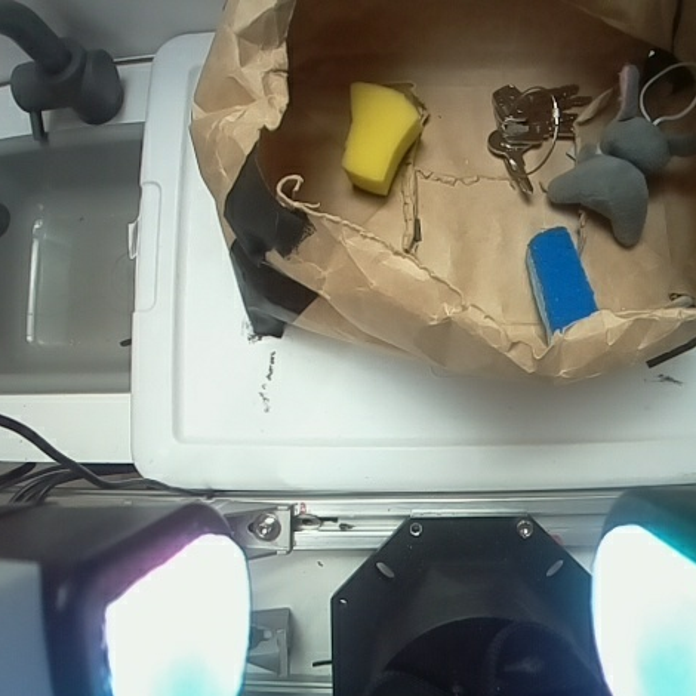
How long would a straight line from the paper bin near (394, 282) to the yellow sponge near (378, 138) be, in inches? Just the number. 5
Estimate the true distance between the grey plush toy near (615, 163) and the silver keys near (527, 120). I need it in inches. Just the number. 3
